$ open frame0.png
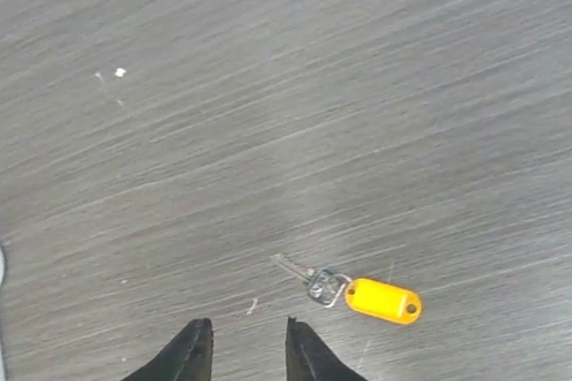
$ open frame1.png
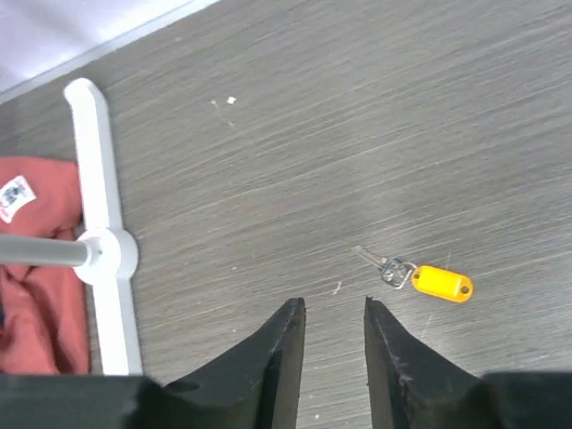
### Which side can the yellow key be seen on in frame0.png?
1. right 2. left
1.

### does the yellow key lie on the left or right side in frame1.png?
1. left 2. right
2.

